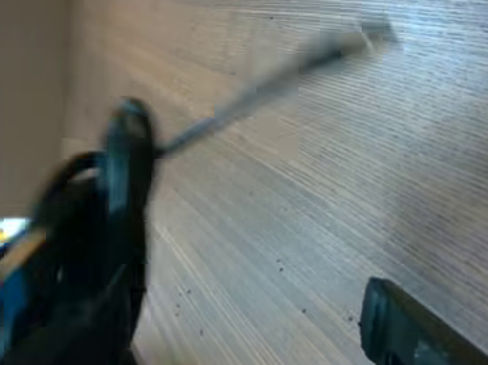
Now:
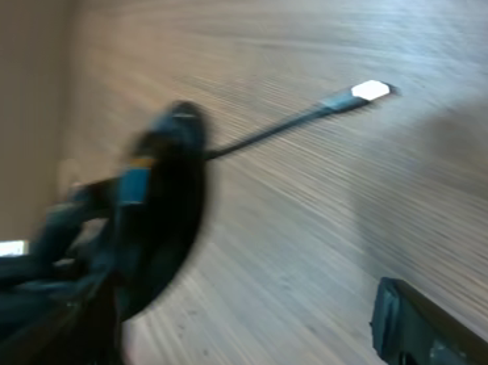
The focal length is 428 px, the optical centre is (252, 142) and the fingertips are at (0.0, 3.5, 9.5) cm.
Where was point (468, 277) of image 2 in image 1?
[469, 263]
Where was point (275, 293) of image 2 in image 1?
[269, 274]
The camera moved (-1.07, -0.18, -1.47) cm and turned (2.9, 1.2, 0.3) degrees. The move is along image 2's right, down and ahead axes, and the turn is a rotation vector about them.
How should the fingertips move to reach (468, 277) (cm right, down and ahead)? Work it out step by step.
In image 1: (469, 263)
Lens distortion: small
Without the rotation = (469, 263) rotated by (-2.9, -1.2, -0.3) degrees = (462, 284)
Shift in y = 284 − 277 = 7 px, too small to triangulate
Estimated depth ≈ 20.4 cm
Right of the camera = (x − centre x) × depth / focal length = (468 − 252) × 20.4 / 428 = 10.3 cm
Down from the camera = (y − centre y) × depth / focal length = (277 − 142) × 20.4 / 428 = 6.4 cm
From the fingertips = (right, down, depth) − fingertips = (10.3, 6.4, 20.4) − (0.0, 3.5, 9.5) = (10.3, 2.9, 10.9) cm
Between the fingers? no
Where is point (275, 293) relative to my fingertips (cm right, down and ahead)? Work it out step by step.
In image 1: (269, 274)
Lens distortion: small
Without the rotation = (269, 274) rotated by (-2.9, -1.2, -0.3) degrees = (261, 298)
Shift in x = 261 − 275 = -14 px
Pixels from centre = 261 − 252 = 9 px
Depth = (focal length × move right − pixels from centre × move ahead) / shift = (428 × (-1.07) − 9 × (-1.47)) / (-14) = (-457.96 − (-13.23)) / (-14) = -444.73 / (-14) = 31.8 cm
Right of the camera = (x − centre x) × depth / focal length = (275 − 252) × 31.8 / 428 = 1.7 cm
Down from the camera = (y − centre y) × depth / focal length = (293 − 142) × 31.8 / 428 = 11.2 cm
From the fingertips = (right, down, depth) − fingertips = (1.7, 11.2, 31.8) − (0.0, 3.5, 9.5) = (1.7, 7.7, 22.3) cm
Between the fingers? no
